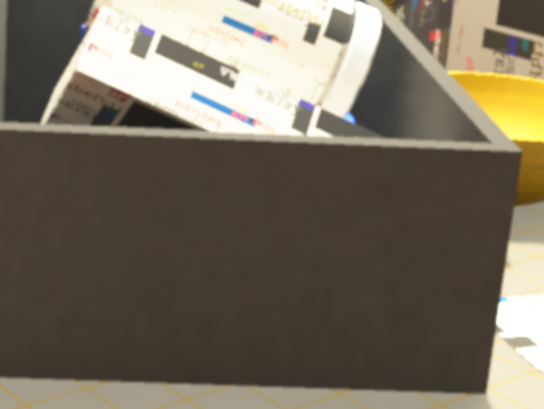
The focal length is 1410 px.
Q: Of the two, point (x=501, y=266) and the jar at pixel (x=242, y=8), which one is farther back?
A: the jar at pixel (x=242, y=8)
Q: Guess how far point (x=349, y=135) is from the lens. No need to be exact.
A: approximately 28 inches
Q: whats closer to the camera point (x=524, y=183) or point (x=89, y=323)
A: point (x=89, y=323)
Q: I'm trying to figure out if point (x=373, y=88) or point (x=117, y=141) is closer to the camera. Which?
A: point (x=117, y=141)
